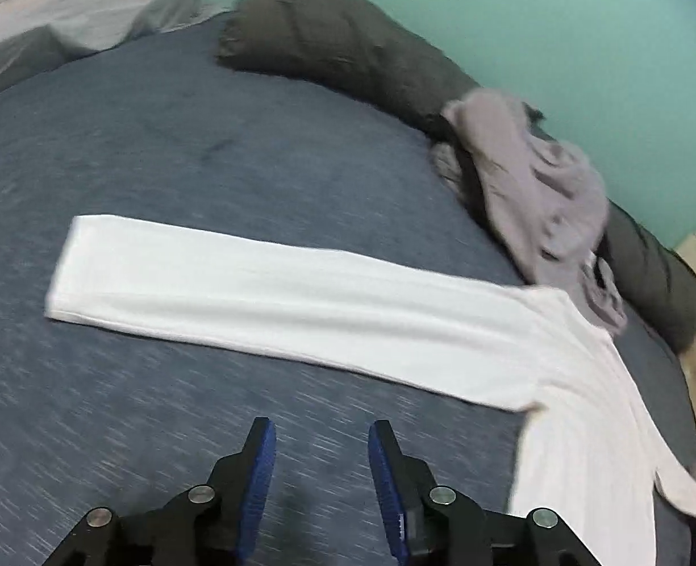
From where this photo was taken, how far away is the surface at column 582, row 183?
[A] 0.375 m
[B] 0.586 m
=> B
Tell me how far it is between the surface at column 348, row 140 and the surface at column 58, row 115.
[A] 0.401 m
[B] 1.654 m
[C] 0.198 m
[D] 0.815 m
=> A
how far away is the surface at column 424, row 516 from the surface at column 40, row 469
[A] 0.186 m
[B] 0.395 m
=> A
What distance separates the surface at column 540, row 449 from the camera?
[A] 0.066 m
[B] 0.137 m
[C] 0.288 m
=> C
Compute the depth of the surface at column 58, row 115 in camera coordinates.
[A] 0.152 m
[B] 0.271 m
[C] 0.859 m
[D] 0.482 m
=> B
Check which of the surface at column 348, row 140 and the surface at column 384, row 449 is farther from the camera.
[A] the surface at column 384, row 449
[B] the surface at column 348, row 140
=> B
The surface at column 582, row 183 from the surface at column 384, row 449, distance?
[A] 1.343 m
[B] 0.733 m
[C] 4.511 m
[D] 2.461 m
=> B
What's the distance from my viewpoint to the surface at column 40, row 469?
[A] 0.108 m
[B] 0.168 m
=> A
